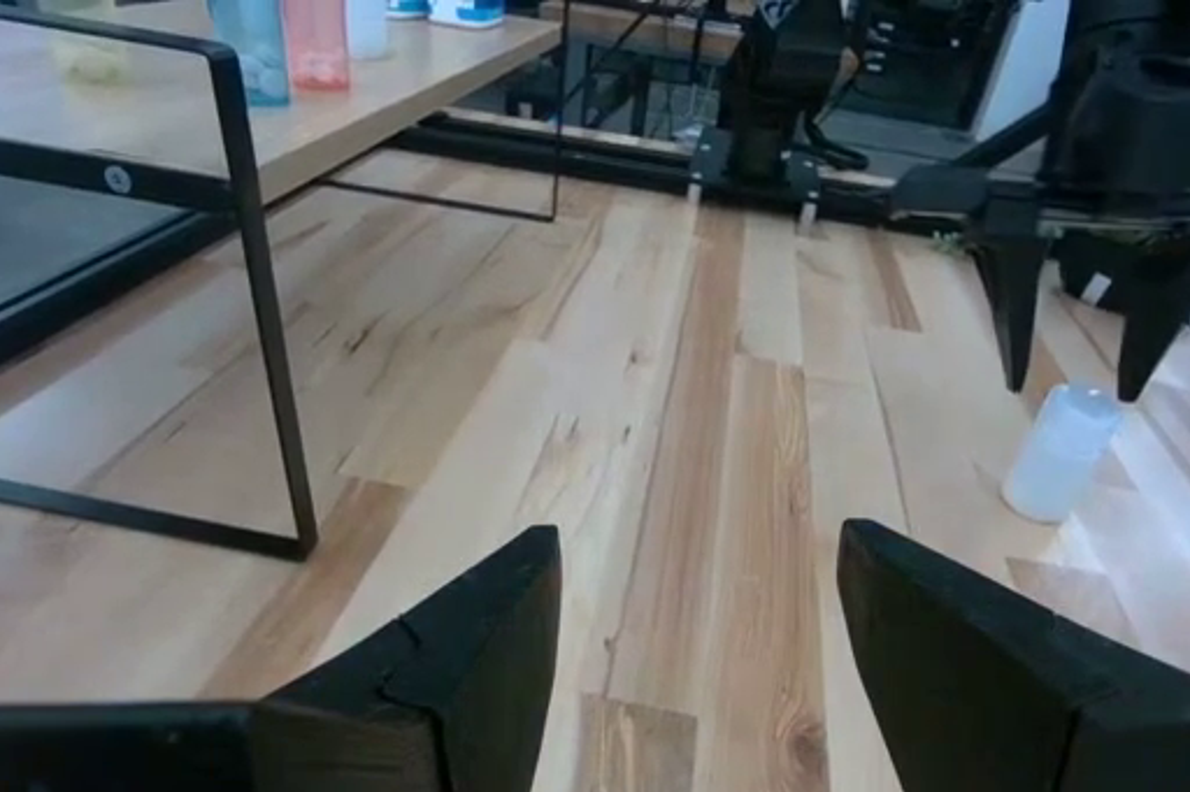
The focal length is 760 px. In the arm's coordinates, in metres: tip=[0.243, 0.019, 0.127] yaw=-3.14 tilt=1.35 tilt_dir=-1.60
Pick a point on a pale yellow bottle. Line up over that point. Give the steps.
Pale yellow bottle: at (98, 70)
Spot straight below the gripper: below the image
Error right in the image ≈ -0.205 m
Error up in the image ≈ 0.211 m
Image right, in the arm's axes = (cos(yaw), sin(yaw)) = (cos(-3.14), sin(-3.14)) = (-1.000, -0.002)
Image up, in the arm's axes = (-sin(yaw), cos(yaw)) = (0.002, -1.000)
Move = error right * image right + error up * image up = -0.205 * (-1.000, -0.002) + 0.211 * (0.002, -1.000) = (0.205, -0.211) m
Target = tip + move = (0.243, 0.019) + (0.205, -0.211) = (0.448, -0.192) m
Length of the move = sqrt(0.205^2 + (-0.211)^2) = 0.294 m
Lined up to begin with (within 0.02 m)? 0.294 >= 0.02, so no
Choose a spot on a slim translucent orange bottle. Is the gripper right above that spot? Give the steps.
Slim translucent orange bottle: at (321, 42)
Spot straight below the gripper: below the image
Error right in the image ≈ -0.137 m
Error up in the image ≈ 0.246 m
Image right, in the arm's axes = (cos(yaw), sin(yaw)) = (cos(-3.14), sin(-3.14)) = (-1.000, -0.002)
Image up, in the arm's axes = (-sin(yaw), cos(yaw)) = (0.002, -1.000)
Move = error right * image right + error up * image up = -0.137 * (-1.000, -0.002) + 0.246 * (0.002, -1.000) = (0.137, -0.246) m
Target = tip + move = (0.243, 0.019) + (0.137, -0.246) = (0.380, -0.227) m
Length of the move = sqrt(0.137^2 + (-0.246)^2) = 0.282 m
Lined up (within 0.02 m)? 0.282 >= 0.02, so no
